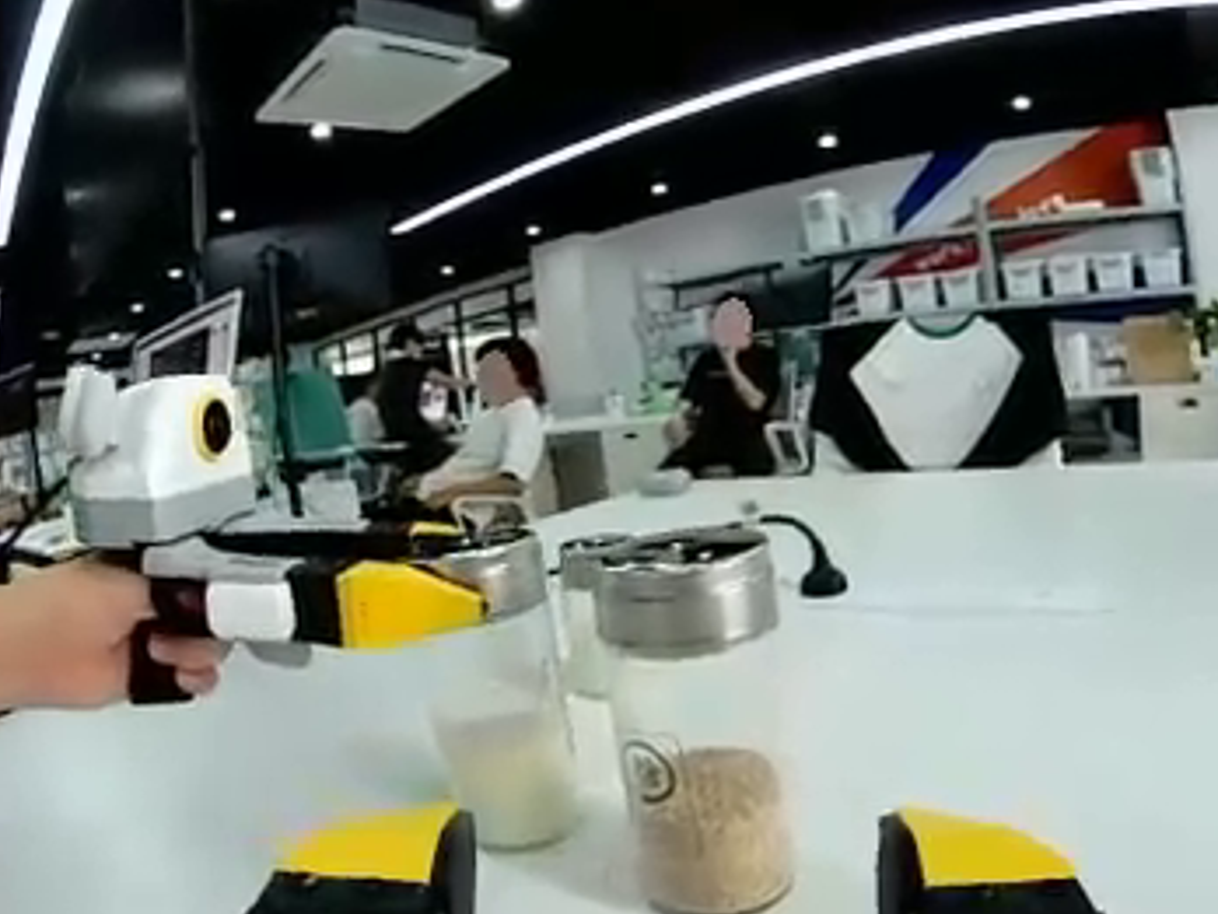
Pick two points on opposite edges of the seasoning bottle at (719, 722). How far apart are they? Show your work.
Actual size ≈ 4.7 cm
Endpoints: (618, 729), (778, 719)
Size in pixels = sqrt((778 - 618)^2 + (729 - 719)^2) = 160 px
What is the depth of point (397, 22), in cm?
250.0
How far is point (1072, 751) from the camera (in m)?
0.268
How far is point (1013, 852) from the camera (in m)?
0.084
